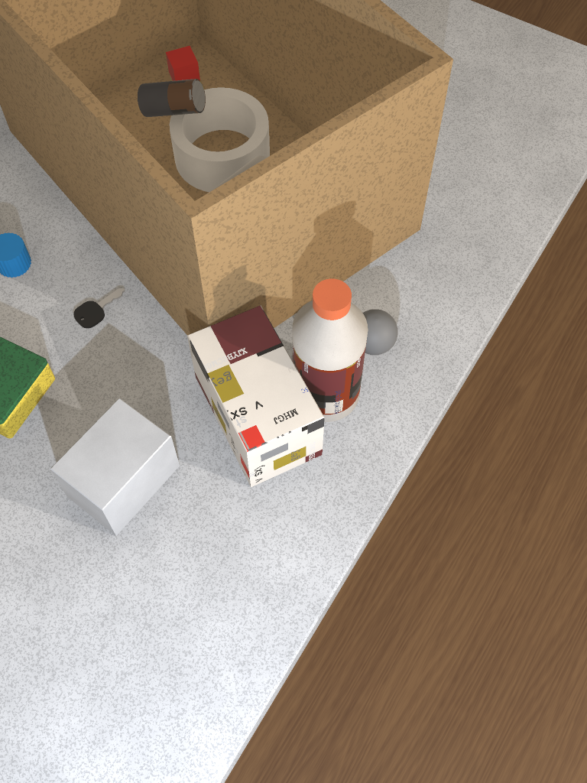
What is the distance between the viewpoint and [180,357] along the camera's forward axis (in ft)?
2.798

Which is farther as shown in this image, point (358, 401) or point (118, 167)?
point (358, 401)

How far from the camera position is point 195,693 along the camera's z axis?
710 mm

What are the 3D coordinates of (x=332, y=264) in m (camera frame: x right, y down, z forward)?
(0.036, -0.120, 0.851)

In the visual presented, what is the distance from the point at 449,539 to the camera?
56.31 inches

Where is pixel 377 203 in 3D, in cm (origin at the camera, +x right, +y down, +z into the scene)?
(7.7, -17.1, 82.3)

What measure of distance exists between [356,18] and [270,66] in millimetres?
194

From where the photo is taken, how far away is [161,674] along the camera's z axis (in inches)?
28.20

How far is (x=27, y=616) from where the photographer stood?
0.738 m

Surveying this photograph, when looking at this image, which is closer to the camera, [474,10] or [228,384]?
[228,384]

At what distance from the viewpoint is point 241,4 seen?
93.4 centimetres

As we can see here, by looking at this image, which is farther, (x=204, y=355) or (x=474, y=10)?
(x=474, y=10)

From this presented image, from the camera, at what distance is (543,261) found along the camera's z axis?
168.3 cm

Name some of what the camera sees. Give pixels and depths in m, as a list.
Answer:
- cube [183,64]: 0.991 m
- bottle [331,348]: 0.716 m

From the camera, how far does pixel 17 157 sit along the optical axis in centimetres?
96.9

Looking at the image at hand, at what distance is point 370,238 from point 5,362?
0.357 m

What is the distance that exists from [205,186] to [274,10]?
18.5cm

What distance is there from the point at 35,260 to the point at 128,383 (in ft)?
0.578
